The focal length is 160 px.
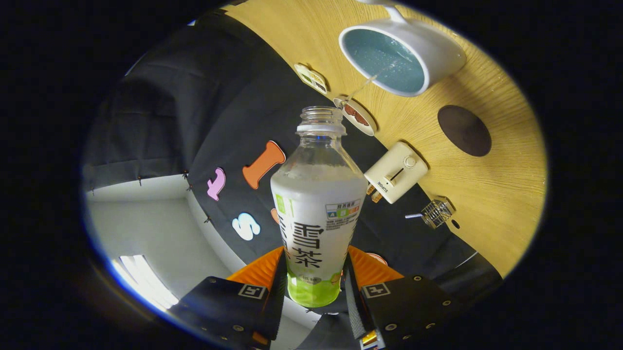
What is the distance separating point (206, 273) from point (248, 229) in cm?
207.8

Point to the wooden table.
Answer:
(486, 194)

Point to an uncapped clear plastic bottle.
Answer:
(317, 204)

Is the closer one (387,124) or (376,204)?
(387,124)

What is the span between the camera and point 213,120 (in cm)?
92.7

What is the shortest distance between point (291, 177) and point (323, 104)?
2.333 ft

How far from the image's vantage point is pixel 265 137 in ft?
2.542

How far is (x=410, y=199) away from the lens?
1.962ft

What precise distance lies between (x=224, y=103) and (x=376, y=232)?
132.9cm

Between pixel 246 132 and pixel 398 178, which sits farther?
pixel 246 132

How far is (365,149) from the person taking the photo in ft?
2.056

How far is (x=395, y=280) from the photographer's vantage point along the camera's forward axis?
0.067 metres

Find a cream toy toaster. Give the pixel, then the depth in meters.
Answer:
[396,170], 0.377 meters

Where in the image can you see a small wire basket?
[436, 213]

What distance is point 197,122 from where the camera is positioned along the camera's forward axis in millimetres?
923

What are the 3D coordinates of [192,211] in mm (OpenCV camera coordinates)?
(-2346, 660, 2291)

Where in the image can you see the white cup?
(401, 53)

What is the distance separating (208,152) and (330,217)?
4.027 ft

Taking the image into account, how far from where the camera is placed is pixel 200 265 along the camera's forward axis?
171.8 cm

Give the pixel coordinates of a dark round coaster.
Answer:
[463, 130]

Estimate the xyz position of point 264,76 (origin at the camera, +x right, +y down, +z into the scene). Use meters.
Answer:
(-0.327, -0.759, 0.750)

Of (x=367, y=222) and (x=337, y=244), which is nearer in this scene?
(x=337, y=244)

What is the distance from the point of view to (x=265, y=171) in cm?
79.4
